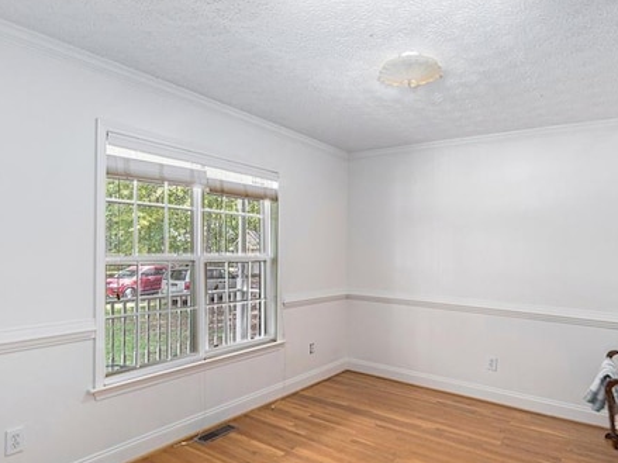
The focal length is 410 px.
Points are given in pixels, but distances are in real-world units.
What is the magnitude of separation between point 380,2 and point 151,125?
1.71 metres

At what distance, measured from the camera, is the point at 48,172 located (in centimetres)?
233

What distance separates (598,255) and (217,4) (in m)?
3.45

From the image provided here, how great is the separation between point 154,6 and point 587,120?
11.1 feet

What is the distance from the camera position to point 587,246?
3504mm

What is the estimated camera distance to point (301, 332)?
163 inches

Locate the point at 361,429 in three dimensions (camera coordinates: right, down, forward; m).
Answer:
(0.41, 1.56, 3.18)

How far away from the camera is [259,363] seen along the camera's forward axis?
3630 mm

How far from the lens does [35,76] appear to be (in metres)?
2.30

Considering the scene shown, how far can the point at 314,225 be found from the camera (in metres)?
4.33

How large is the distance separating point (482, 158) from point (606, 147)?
0.97 m

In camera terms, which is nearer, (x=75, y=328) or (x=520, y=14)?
(x=520, y=14)

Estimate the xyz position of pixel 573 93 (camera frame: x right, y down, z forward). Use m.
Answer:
(1.83, -0.95, 2.92)

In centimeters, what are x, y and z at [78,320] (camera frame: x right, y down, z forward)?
(-136, 53, 242)

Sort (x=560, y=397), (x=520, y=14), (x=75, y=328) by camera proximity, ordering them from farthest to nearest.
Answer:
(x=560, y=397) > (x=75, y=328) > (x=520, y=14)

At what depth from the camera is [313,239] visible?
4.30 meters

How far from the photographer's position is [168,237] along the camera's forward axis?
2.99 m

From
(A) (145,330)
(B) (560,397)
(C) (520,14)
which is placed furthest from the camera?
(B) (560,397)

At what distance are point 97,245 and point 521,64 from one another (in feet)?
9.05

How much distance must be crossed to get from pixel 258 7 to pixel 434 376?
3687mm

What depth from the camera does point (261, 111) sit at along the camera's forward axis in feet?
11.4

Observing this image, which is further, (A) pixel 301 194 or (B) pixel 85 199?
(A) pixel 301 194

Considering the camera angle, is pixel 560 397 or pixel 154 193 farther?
pixel 560 397
